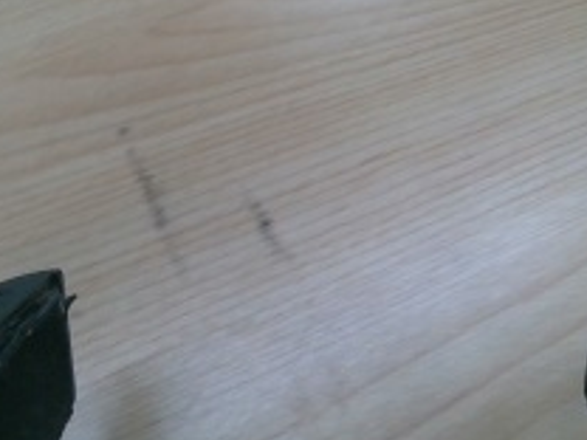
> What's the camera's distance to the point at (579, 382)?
About 4.9 inches
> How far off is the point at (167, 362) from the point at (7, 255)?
About 1.7 inches
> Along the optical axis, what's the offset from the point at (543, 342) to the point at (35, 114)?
About 0.8 inches
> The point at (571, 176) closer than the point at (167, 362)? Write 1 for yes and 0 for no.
0
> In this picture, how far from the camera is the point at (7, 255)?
About 5.2 inches
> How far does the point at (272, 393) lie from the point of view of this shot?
About 4.8 inches
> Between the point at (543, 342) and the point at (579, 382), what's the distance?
About 0.4 inches
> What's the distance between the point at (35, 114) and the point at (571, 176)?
About 5.1 inches
